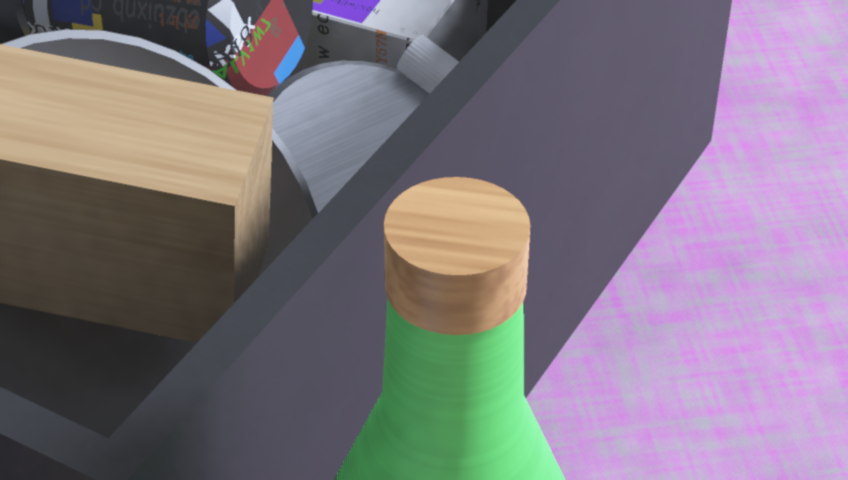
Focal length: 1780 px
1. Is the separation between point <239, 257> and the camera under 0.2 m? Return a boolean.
False
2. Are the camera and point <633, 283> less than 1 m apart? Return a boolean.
True
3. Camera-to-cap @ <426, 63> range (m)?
0.645
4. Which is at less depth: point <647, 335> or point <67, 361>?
point <67, 361>
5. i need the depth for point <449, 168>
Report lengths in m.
0.499
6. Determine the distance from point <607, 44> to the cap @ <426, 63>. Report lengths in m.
0.086
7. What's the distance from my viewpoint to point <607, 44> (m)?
0.584
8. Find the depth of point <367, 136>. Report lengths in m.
0.643
